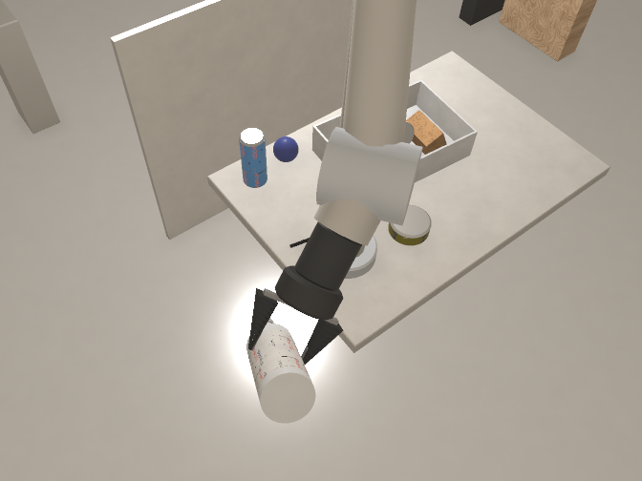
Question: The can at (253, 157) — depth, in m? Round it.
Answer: 1.3 metres

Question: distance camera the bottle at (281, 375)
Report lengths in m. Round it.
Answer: 0.6 metres

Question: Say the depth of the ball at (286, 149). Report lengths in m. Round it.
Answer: 1.4 metres

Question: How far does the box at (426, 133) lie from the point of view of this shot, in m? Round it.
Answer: 1.4 metres

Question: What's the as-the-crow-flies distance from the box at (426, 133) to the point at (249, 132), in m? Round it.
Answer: 0.4 metres

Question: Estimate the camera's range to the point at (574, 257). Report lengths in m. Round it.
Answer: 2.0 metres

